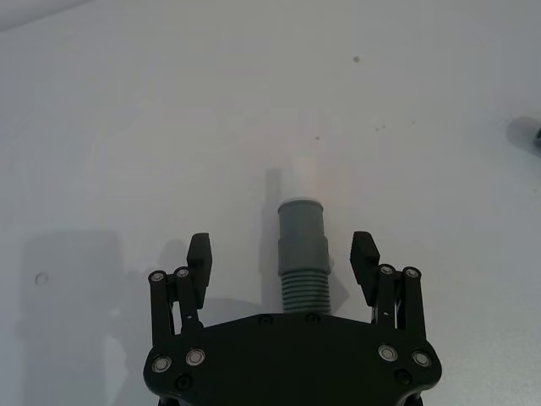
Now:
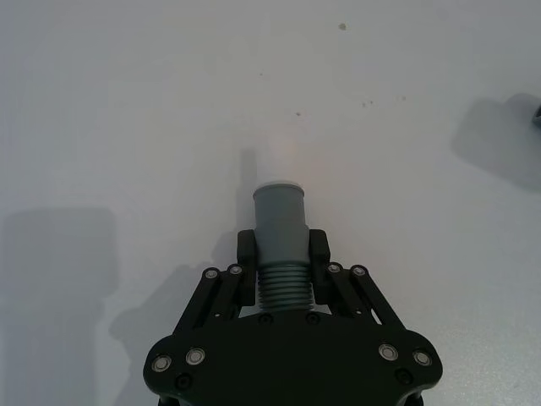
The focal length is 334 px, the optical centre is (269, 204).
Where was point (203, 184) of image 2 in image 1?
[233, 200]
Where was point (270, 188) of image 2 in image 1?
[293, 203]
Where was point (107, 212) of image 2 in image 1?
[150, 225]
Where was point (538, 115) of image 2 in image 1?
[538, 136]
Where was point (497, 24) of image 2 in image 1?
[499, 54]
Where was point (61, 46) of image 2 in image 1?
[109, 80]
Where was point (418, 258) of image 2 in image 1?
[429, 267]
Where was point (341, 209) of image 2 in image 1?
[356, 222]
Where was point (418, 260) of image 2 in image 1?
[429, 270]
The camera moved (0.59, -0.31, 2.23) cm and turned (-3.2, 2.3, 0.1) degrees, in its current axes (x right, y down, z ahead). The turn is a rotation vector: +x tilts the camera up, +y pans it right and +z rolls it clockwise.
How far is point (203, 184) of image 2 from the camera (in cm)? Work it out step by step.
Same point in image 1: (233, 200)
Lens distortion: small
With the camera's turn undone = (233, 200) rotated by (3.2, -2.3, -0.1) degrees = (219, 181)
Parallax in x = 219 − 203 = 16 px
Pixels from centre = 219 − 269 = -50 px
Depth = (focal length × move right − pixels from centre × move ahead) / parallax = (334 × 0.59 − (-50) × 2.23) / 16 = (197.06 − (-111.5)) / 16 = 308.56 / 16 = 19.3 cm
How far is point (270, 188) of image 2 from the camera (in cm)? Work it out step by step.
Same point in image 1: (293, 203)
Lens distortion: small
With the camera's turn undone = (293, 203) rotated by (3.2, -2.3, -0.1) degrees = (280, 184)
Parallax in x = 280 − 270 = 10 px
Pixels from centre = 280 − 269 = 11 px
Depth = (focal length × move right − pixels from centre × move ahead) / parallax = (334 × 0.59 − 11 × 2.23) / 10 = (197.06 − 24.53) / 10 = 172.53 / 10 = 17.3 cm
